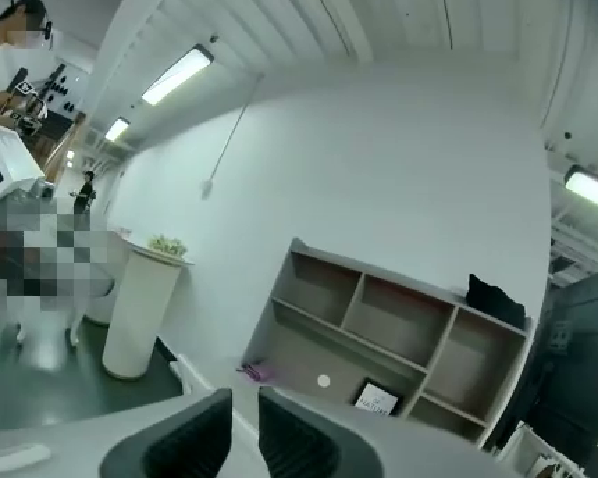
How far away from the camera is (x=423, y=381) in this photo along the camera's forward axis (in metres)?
0.523

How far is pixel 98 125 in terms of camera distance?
2962 millimetres

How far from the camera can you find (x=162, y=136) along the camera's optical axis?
8.926 feet

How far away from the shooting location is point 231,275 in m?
1.131

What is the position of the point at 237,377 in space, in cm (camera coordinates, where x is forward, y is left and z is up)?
(66.4, 21.7, -52.7)

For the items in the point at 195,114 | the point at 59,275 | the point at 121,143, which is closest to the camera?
the point at 59,275

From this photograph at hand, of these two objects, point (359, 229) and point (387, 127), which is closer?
point (359, 229)

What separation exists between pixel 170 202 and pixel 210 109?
1.200m

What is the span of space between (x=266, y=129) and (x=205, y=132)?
2.970 ft

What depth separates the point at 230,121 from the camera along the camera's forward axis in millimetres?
1795

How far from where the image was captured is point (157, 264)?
87.4cm

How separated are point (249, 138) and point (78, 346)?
1.869 metres

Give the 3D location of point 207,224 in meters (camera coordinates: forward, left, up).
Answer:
(1.402, 0.630, 0.121)

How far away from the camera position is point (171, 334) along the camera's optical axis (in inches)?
46.08

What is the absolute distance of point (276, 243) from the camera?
1.082 metres

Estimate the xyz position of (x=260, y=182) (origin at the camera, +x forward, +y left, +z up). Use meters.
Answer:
(1.300, 0.224, 0.352)

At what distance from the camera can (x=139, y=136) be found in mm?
3416

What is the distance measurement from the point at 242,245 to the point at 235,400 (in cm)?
83.0

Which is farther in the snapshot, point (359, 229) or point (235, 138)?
point (235, 138)

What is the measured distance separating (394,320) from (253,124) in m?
1.611

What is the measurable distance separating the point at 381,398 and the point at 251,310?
0.697 meters

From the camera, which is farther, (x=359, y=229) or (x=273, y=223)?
(x=273, y=223)

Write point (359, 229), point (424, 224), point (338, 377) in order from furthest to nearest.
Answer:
1. point (359, 229)
2. point (424, 224)
3. point (338, 377)
